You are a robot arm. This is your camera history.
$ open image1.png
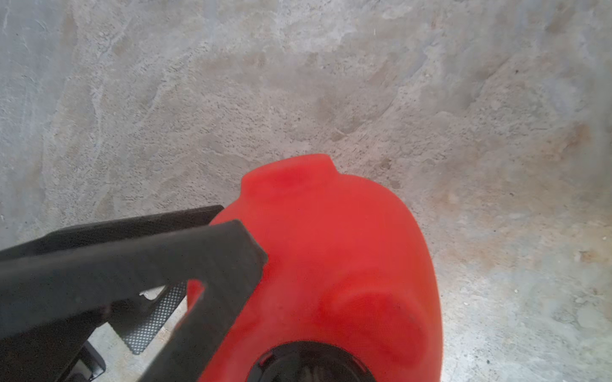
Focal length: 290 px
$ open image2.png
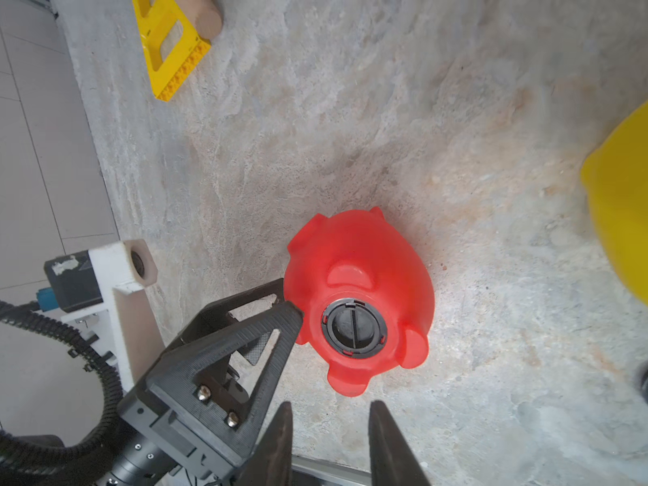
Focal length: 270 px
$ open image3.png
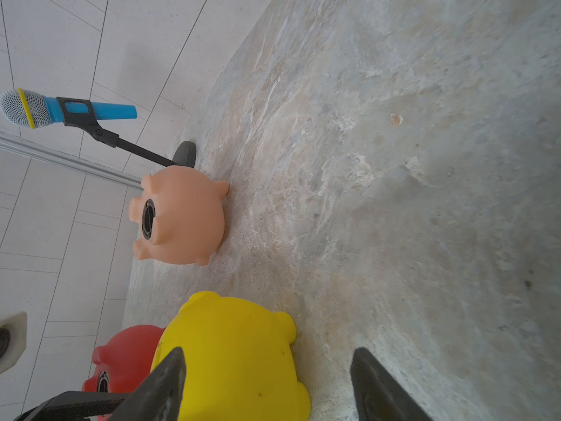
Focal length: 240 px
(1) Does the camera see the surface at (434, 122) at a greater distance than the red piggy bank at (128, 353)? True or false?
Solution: false
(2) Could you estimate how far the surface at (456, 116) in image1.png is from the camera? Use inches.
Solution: 6.8 inches
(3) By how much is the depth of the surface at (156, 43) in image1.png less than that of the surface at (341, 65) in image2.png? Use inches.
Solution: 1.6 inches
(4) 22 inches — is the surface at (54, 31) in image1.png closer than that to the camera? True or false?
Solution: true
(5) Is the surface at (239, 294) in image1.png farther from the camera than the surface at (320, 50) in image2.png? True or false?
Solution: false
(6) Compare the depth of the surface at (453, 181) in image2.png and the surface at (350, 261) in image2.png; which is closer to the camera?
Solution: the surface at (350, 261) in image2.png
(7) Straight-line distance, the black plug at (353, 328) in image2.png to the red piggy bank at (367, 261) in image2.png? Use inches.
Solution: 1.8 inches
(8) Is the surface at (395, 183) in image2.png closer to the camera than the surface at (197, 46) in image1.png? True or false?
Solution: false
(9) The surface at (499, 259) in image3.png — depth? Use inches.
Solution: 4.7 inches
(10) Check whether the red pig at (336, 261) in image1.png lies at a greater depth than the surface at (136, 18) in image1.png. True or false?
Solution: false
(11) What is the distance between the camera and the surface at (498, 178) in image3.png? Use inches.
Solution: 5.1 inches
